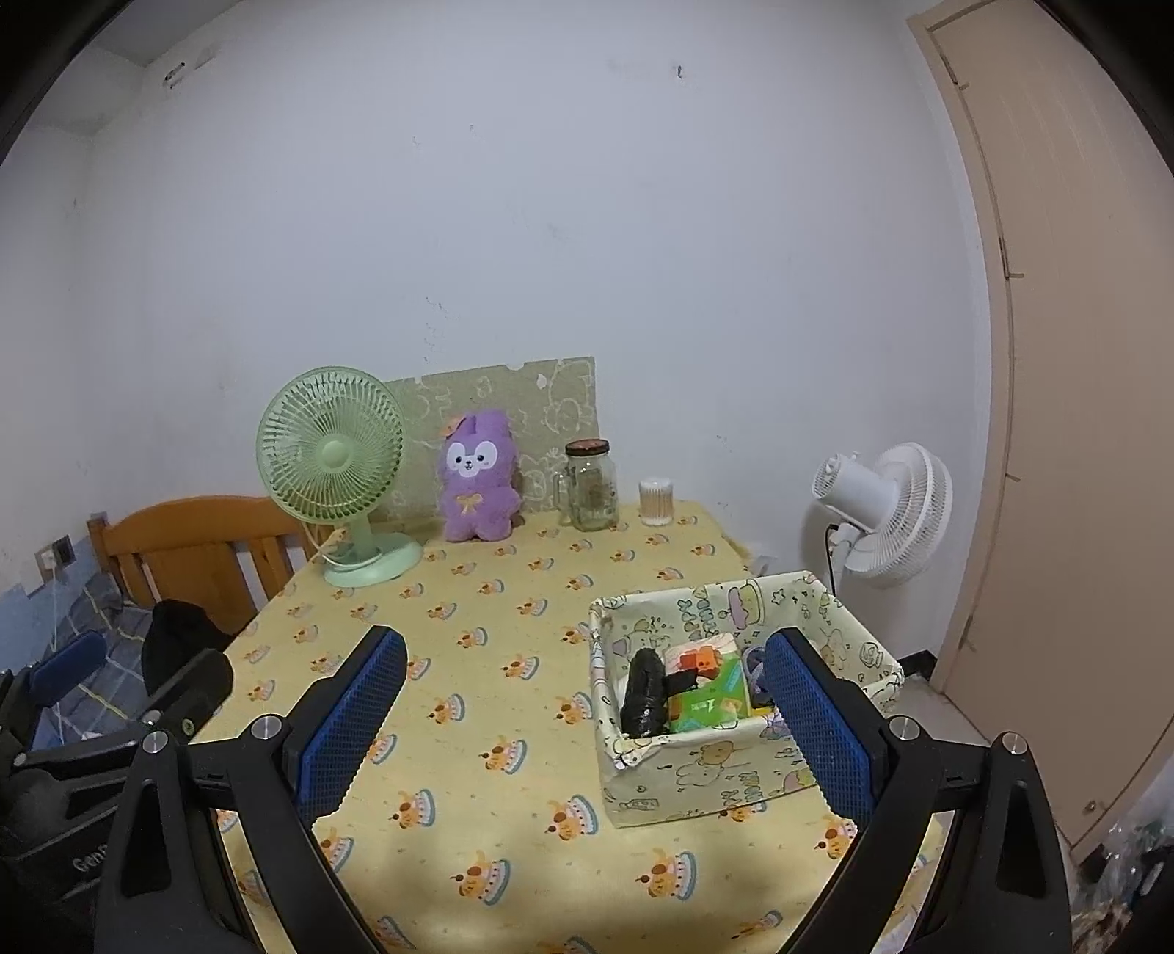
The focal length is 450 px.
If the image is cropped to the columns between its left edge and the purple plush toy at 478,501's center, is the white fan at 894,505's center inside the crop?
no
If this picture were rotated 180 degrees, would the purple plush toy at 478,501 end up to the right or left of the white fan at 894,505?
right
